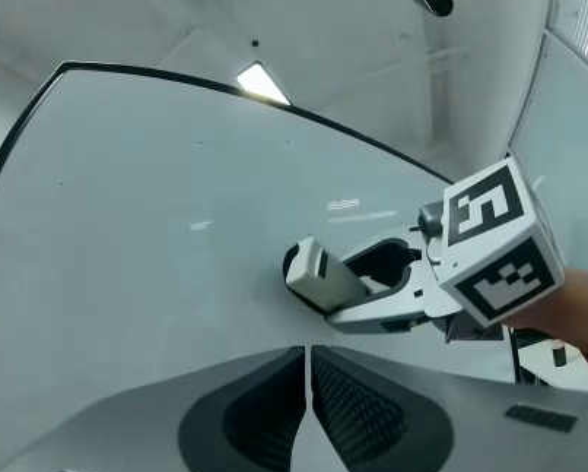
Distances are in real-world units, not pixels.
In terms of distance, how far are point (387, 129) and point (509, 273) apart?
9.755 ft

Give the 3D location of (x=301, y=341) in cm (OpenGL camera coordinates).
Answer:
(0.7, -11.8, -23.2)

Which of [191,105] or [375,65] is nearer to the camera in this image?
[191,105]

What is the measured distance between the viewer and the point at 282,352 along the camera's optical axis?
0.096 m

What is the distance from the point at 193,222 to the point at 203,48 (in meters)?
1.866

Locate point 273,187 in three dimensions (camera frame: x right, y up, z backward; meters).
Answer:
(-0.028, 0.067, -0.300)

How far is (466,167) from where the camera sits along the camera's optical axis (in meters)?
2.358

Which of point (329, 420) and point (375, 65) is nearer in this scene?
point (329, 420)

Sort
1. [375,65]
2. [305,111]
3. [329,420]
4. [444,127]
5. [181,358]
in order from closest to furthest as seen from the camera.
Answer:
[329,420] → [181,358] → [305,111] → [375,65] → [444,127]

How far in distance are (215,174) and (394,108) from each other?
106.04 inches

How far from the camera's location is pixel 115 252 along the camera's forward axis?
0.185 meters

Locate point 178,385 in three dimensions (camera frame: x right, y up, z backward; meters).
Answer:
(-0.043, -0.054, -0.067)

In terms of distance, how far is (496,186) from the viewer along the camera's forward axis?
0.109 meters

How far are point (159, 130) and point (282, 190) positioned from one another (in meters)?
0.185

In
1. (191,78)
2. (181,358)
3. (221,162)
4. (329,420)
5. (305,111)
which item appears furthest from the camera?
(305,111)

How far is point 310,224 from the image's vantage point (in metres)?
0.303

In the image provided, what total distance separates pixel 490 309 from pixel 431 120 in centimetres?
313.0

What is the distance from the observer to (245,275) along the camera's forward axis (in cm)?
23.6

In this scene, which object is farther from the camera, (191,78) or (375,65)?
(375,65)

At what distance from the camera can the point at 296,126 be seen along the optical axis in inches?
15.02

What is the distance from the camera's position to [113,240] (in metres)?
0.187

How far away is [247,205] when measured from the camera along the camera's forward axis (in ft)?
0.889

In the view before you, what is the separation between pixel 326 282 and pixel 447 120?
3.437m
